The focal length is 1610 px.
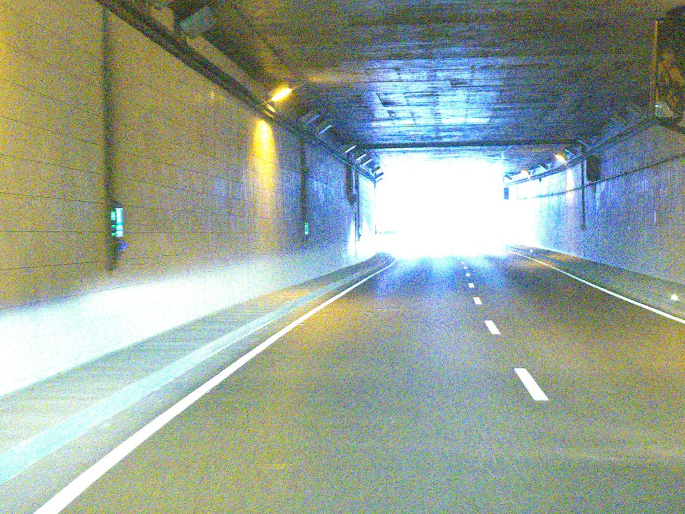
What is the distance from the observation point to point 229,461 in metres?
10.3

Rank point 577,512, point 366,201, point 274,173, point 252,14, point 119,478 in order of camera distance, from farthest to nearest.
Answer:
point 366,201
point 274,173
point 252,14
point 119,478
point 577,512

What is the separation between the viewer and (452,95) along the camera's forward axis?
38.5 metres

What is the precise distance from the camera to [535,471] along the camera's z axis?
1009 centimetres

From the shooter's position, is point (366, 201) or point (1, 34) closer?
point (1, 34)

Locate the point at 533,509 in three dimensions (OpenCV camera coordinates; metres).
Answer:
(1.04, 1.35, 8.70)

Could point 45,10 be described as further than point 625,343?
No

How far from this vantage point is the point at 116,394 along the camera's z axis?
1305cm

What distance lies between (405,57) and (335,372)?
546 inches

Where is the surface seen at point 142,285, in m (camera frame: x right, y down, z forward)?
(-2.25, 0.32, 18.20)

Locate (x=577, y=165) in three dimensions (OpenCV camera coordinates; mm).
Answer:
(10267, -3961, 70144)

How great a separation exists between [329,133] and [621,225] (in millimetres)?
11295

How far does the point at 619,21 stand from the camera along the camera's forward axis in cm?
2504

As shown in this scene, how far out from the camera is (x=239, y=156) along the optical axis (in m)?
27.1

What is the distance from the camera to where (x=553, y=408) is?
529 inches

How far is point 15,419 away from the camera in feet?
37.0

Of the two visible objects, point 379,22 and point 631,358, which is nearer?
point 631,358

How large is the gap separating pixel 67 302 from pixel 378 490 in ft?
19.2

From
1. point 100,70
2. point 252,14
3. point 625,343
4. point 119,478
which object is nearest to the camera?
point 119,478

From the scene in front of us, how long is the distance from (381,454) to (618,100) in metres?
31.8

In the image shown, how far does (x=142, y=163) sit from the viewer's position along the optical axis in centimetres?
1835

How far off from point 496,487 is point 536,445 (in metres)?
1.91

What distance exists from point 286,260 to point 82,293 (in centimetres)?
1951
